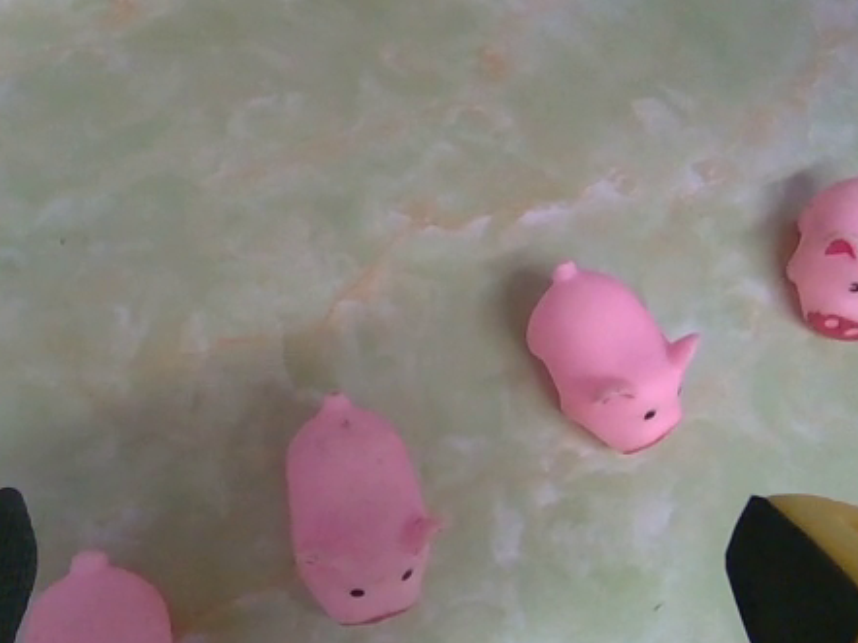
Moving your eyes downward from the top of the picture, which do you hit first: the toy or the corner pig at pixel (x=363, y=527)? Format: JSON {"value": "the toy"}
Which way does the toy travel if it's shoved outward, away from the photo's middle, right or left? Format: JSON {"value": "right"}
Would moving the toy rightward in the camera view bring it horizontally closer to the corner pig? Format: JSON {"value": "no"}
